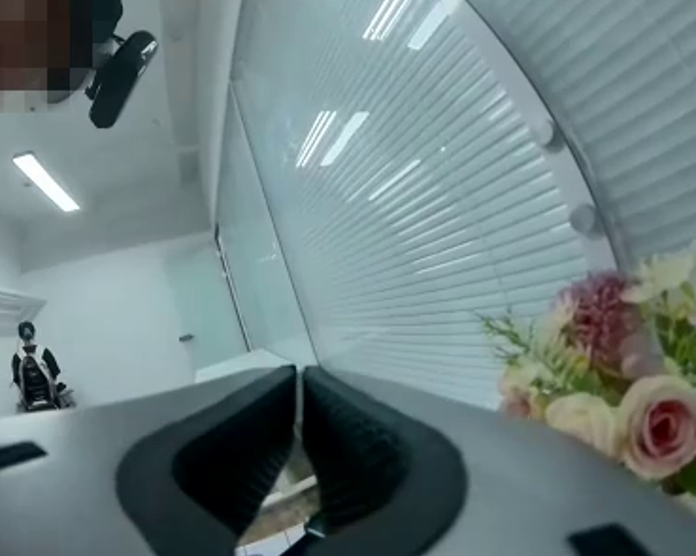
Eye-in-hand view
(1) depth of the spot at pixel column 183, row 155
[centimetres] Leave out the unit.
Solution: 329.5
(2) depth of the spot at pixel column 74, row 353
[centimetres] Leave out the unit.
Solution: 297.3
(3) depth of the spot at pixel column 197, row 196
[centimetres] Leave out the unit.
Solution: 401.7
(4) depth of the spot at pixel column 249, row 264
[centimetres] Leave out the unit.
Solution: 207.1
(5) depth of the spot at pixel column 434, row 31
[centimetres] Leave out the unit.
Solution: 33.9
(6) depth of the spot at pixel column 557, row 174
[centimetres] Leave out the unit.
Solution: 29.5
